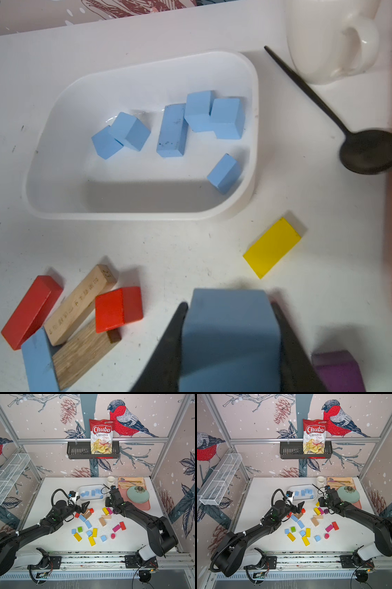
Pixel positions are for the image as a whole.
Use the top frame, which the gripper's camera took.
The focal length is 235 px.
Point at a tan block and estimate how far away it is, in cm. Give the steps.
Position in the image: (80, 304)
Opposite edges: (68, 296), (88, 313)
Span in the image = sqrt((88 - 68)^2 + (313 - 296)^2) = 26 px
Actual span: about 2.7 cm
Depth = focal length * actual span / span in the image = 235 * 2.7 / 26 = 24.4 cm
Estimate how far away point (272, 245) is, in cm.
21.1
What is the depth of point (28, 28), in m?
0.503
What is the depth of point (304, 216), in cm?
22.4
